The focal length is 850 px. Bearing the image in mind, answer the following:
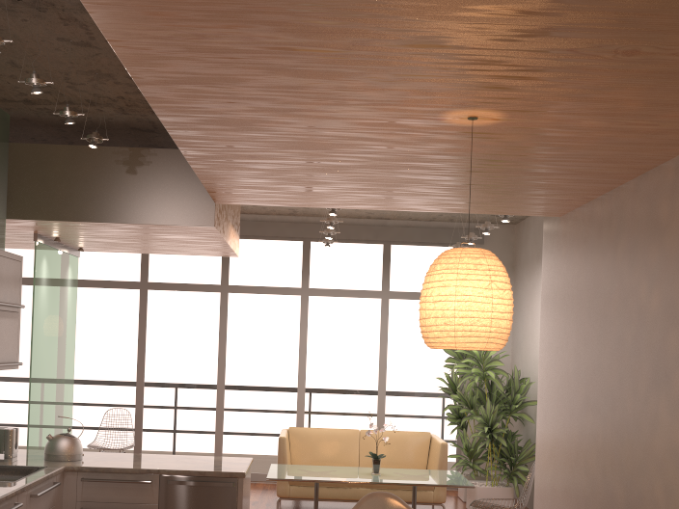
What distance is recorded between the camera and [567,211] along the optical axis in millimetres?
6250

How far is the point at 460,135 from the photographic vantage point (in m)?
4.19

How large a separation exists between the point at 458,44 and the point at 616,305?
2725mm

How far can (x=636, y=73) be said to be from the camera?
127 inches

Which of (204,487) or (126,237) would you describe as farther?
(126,237)

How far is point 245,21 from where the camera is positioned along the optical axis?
284cm

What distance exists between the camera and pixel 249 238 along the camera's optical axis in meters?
10.8

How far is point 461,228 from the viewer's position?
1095 cm

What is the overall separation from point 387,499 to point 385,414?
551 cm

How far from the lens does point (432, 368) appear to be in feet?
35.2

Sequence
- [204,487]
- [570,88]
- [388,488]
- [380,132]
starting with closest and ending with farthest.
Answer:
[570,88]
[380,132]
[204,487]
[388,488]

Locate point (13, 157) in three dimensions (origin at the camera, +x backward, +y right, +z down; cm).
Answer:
(-641, -244, -72)

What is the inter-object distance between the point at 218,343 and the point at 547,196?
596 centimetres

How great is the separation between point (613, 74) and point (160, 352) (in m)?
8.30

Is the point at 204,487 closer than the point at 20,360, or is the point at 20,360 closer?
the point at 204,487

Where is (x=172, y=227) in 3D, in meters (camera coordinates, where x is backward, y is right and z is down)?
(-6.54, -1.28, -0.20)

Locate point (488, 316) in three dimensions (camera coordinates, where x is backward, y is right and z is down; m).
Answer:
(-3.59, 0.63, 0.26)

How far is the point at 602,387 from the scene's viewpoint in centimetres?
533

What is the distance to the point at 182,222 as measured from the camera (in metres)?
6.40

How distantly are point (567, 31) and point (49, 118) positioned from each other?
468 cm

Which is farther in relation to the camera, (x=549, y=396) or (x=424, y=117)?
(x=549, y=396)

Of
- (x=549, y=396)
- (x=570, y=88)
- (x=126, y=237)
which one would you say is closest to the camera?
(x=570, y=88)

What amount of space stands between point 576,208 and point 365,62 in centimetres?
334
